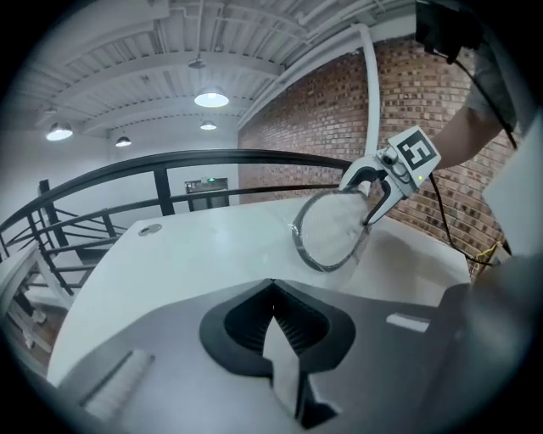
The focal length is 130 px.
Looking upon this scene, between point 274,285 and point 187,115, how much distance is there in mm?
5938

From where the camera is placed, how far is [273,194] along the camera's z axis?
9.292 feet

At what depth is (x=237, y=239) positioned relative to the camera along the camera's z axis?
0.811 ft

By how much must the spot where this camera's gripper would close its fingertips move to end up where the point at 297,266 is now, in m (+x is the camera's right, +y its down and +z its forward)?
(0.033, 0.022, 0.072)

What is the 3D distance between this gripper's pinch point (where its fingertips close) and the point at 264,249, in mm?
111

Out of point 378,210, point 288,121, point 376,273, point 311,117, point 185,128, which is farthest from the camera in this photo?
point 185,128

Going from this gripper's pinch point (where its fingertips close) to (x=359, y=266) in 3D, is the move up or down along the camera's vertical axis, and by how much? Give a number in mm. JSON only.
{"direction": "down", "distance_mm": 27}

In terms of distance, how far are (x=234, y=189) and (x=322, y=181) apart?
1235mm

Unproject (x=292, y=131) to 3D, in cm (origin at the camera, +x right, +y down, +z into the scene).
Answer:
(36.5, -139.9, 185.6)

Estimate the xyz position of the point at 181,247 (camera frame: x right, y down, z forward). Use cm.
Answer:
(-16.9, 6.0, 21.1)

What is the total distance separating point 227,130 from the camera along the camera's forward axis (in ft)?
14.52

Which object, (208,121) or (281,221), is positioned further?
(208,121)

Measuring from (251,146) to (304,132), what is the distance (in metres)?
2.42

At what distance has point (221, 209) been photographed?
15.53 inches

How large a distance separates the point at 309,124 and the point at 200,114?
4.61 m

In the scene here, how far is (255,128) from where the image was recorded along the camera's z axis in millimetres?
3136

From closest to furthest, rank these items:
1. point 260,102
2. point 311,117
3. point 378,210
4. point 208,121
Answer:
1. point 378,210
2. point 311,117
3. point 260,102
4. point 208,121

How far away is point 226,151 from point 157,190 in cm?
40.7

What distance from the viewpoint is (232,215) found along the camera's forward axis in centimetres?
35.3

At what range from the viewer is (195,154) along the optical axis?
1.723ft

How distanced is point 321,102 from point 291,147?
83.4 centimetres

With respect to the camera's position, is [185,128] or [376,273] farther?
[185,128]

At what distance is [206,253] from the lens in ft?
0.67

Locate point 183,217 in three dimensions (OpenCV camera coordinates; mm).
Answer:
(-255, 2, 335)

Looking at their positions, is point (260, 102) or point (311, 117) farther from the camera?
point (260, 102)

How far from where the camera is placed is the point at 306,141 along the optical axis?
1.63m

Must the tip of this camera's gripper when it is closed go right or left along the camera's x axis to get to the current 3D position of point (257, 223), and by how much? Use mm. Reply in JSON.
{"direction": "left", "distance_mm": 39}
